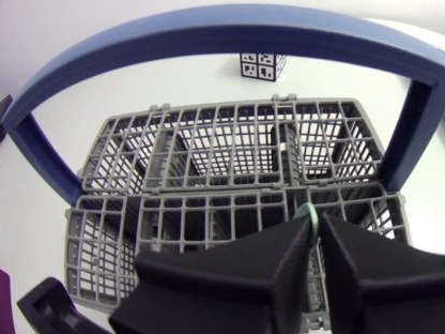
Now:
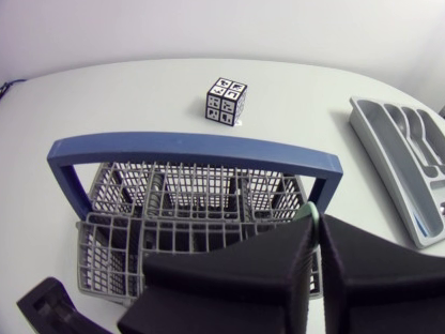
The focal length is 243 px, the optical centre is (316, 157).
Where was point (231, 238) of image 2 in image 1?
[270, 213]
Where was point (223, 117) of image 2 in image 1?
[261, 72]
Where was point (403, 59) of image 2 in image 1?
out of view
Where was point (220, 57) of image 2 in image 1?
hidden
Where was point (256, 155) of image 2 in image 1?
[285, 21]
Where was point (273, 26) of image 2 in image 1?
out of view
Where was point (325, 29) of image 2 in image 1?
out of view
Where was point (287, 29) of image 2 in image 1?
out of view
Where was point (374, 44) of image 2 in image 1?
out of view
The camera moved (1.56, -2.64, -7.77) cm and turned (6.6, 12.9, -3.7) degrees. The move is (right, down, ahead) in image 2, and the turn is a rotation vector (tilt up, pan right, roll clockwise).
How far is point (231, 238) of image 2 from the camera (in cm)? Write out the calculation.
Match in image 1: (270, 213)
Lens distortion: too large to triangulate
Estimated depth ≈ 19.2 cm
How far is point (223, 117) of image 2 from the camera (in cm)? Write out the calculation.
Match in image 1: (261, 72)
Lens distortion: too large to triangulate
Estimated depth ≈ 42.1 cm
